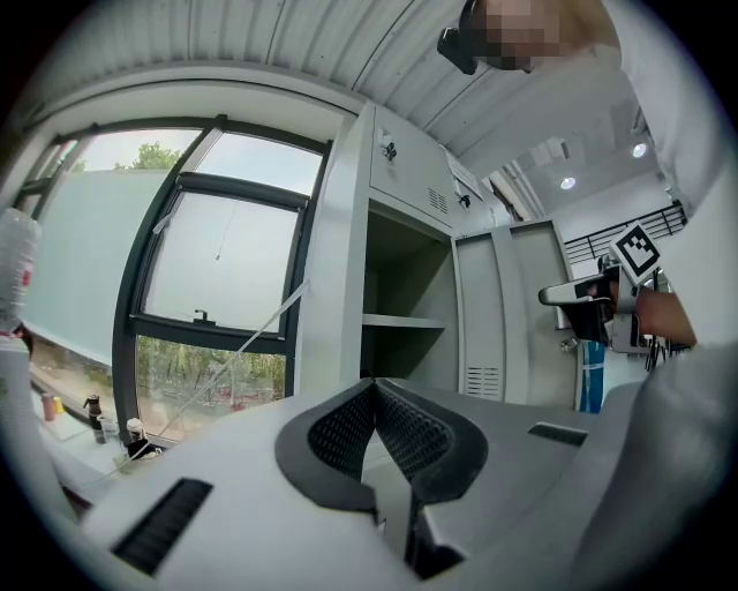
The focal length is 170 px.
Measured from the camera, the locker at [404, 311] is 57.5 centimetres away.
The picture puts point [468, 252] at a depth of 39.1 centimetres.
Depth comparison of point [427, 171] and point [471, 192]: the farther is point [471, 192].
